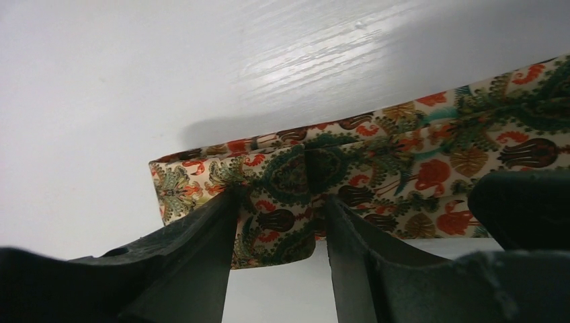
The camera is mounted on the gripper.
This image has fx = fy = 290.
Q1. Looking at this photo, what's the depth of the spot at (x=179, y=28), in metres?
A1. About 0.16 m

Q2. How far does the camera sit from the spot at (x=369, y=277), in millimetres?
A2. About 63 mm

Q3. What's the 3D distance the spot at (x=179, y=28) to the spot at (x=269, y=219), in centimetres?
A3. About 12 cm

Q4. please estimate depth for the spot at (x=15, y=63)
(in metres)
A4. About 0.22 m

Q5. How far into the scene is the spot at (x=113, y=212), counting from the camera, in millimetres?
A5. About 241 mm

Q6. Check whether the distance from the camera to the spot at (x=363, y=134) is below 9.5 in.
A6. Yes

